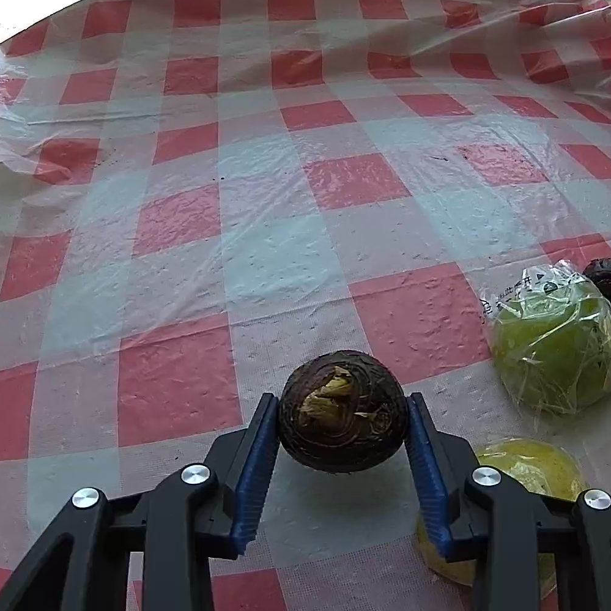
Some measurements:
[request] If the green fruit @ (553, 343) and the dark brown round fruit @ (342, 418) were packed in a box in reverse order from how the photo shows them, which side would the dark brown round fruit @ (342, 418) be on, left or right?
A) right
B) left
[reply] A)
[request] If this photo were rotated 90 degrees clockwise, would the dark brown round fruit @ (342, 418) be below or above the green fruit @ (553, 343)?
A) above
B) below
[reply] A)
